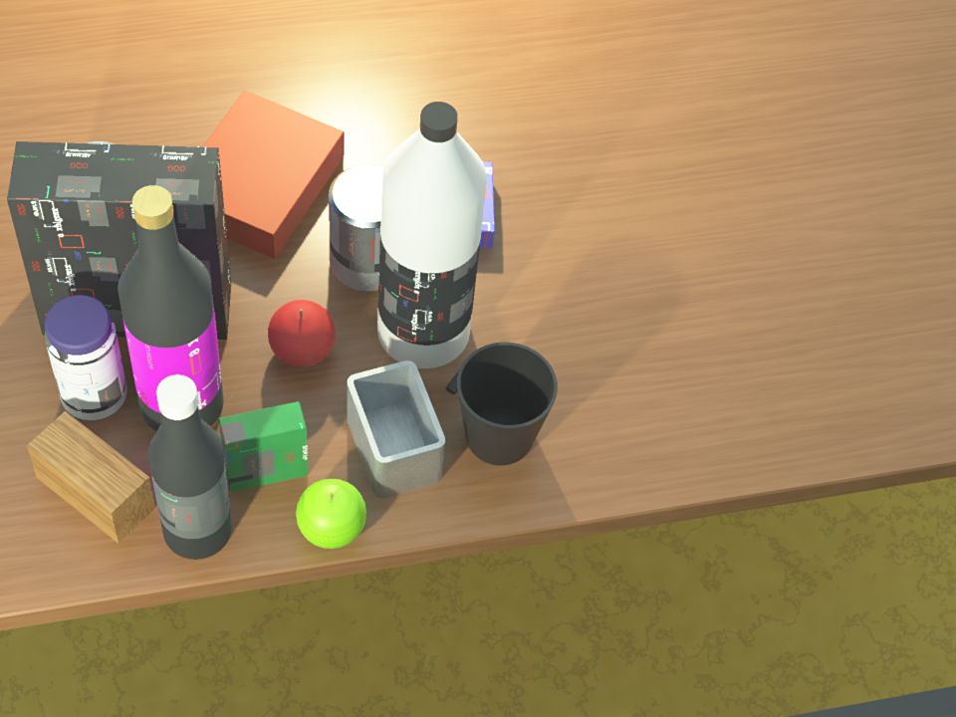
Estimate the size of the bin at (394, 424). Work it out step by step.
Actual size ≈ 11.2 cm
Edge pixels: (374, 370), (417, 488)
Apparent size = √((417 − 374)² + (488 − 370)²) = 126 px
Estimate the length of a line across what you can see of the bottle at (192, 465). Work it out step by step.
Actual size ≈ 5.8 cm
Edge pixels: (151, 471), (224, 462)
Apparent size = √((224 − 151)² + (471 − 462)²) = 74 px
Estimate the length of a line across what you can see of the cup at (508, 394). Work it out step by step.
Actual size ≈ 10.7 cm
Edge pixels: (499, 343), (520, 459)
Apparent size = √((520 − 499)² + (459 − 343)²) = 118 px
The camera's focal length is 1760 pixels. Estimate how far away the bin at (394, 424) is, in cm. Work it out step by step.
Depth = focal length × actual size / apparent size = 1760 × 11.2 / 126 = 156.4 cm
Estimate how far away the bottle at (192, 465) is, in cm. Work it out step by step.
Depth = focal length × actual size / apparent size = 1760 × 5.8 / 74 = 137.9 cm
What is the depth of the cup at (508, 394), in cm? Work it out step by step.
Depth = focal length × actual size / apparent size = 1760 × 10.7 / 118 = 159.6 cm
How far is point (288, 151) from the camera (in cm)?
171.9
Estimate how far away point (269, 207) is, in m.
1.681
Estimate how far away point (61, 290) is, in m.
1.572
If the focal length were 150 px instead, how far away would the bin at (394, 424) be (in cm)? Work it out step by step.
Depth = focal length × actual size / apparent size = 150 × 11.2 / 126 = 13.3 cm
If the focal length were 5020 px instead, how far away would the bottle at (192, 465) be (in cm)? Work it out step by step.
Depth = focal length × actual size / apparent size = 5020 × 5.8 / 74 = 393.5 cm
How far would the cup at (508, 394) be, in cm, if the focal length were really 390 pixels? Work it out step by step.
Depth = focal length × actual size / apparent size = 390 × 10.7 / 118 = 35.4 cm
